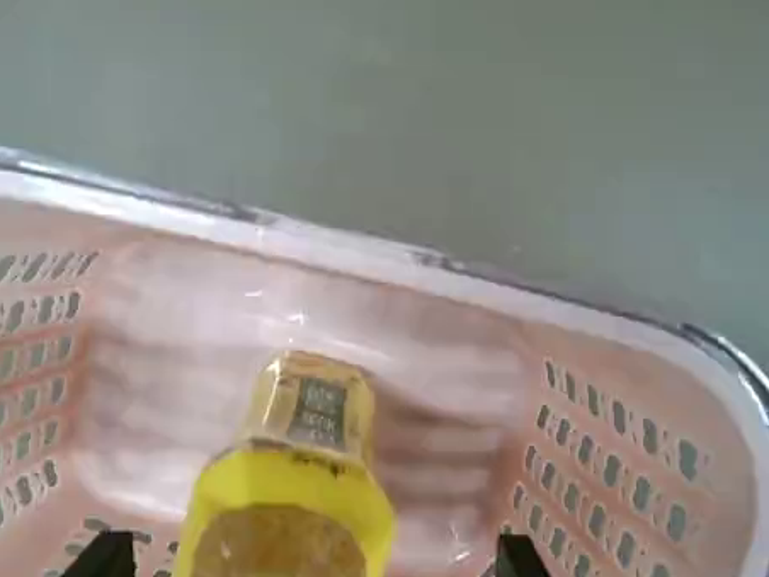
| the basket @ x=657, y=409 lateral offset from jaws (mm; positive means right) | 109 |
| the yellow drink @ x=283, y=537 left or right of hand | left |
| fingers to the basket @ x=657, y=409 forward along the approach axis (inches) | 3 |
